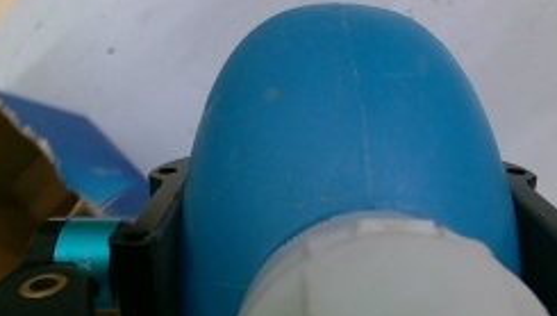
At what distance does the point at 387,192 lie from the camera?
0.255 feet

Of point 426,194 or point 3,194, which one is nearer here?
point 426,194

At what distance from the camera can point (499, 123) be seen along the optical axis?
0.440 m

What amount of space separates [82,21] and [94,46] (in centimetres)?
2.4

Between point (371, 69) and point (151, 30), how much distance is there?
393mm

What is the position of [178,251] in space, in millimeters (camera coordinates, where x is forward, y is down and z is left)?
(91, 17, 18)

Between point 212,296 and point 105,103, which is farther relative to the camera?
point 105,103

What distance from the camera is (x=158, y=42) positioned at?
448 mm

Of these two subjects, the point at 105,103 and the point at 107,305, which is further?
the point at 105,103

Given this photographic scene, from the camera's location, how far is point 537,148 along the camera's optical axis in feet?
1.439

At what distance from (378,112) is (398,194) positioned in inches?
0.60

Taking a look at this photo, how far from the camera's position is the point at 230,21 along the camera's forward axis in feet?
1.468

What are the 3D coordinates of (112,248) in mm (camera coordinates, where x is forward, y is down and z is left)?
(79, 15, 27)

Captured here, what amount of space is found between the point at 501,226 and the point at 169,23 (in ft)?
1.339

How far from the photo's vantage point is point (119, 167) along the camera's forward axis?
1.320 feet

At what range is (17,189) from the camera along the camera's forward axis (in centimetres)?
45.0

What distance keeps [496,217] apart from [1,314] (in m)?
0.080

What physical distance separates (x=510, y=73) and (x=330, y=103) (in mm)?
411

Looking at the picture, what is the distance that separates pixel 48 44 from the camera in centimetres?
45.0

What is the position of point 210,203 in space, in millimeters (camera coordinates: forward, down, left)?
(86, 8, 12)

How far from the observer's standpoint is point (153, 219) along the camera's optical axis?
0.287 ft
